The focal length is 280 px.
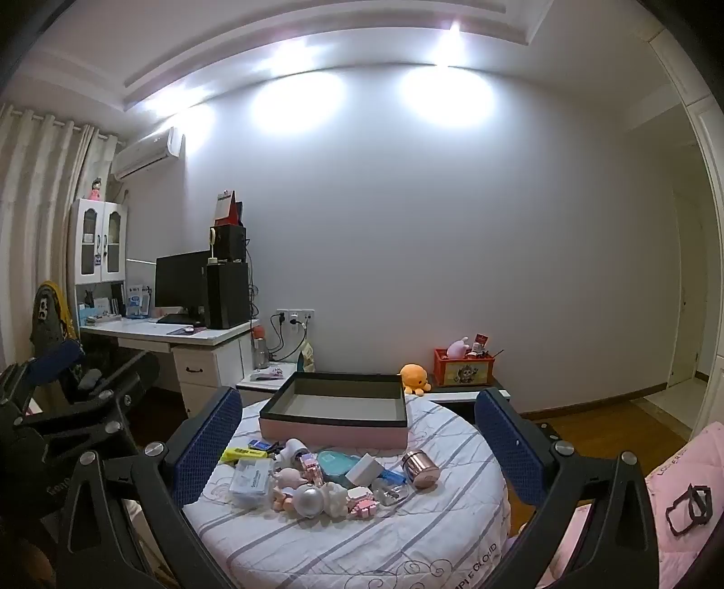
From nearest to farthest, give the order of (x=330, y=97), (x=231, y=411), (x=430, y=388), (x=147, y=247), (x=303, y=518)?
1. (x=231, y=411)
2. (x=303, y=518)
3. (x=430, y=388)
4. (x=330, y=97)
5. (x=147, y=247)

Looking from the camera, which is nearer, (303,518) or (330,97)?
(303,518)

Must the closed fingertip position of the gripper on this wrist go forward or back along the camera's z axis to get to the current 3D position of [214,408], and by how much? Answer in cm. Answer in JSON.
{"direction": "back", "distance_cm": 4.0}

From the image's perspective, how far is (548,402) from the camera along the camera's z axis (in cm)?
158.8

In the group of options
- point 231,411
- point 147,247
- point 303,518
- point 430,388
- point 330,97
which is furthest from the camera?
point 147,247

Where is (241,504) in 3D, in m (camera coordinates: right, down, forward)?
(-0.161, 0.272, 0.301)

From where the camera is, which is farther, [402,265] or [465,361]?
[402,265]

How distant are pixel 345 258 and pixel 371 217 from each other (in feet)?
0.947

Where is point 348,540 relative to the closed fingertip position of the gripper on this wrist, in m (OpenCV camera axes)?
(-0.011, 0.240, 0.123)

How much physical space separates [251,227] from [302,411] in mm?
1428

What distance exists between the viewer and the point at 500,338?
5.199ft

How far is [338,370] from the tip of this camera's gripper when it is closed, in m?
1.629

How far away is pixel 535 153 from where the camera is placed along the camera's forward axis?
4.575 ft

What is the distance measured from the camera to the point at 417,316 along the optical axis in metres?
1.625

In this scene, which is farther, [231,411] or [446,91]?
[446,91]

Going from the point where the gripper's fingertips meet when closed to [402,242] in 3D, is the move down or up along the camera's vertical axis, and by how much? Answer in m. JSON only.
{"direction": "up", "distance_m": 0.436}

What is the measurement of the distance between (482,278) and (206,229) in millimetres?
1865

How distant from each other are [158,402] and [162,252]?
1244mm

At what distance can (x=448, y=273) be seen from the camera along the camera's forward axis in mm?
1574

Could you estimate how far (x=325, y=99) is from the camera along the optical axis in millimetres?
1507

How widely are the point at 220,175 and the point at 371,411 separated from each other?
1877 mm

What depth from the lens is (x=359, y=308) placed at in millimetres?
1656

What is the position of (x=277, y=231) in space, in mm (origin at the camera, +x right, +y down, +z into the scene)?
(-495, -494, 1652)

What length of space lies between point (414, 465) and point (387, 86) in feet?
6.809

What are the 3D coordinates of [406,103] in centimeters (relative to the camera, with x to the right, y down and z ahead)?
(33.0, -136.8, 145.7)

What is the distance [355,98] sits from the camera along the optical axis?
1.486m

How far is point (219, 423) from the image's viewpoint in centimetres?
9.0
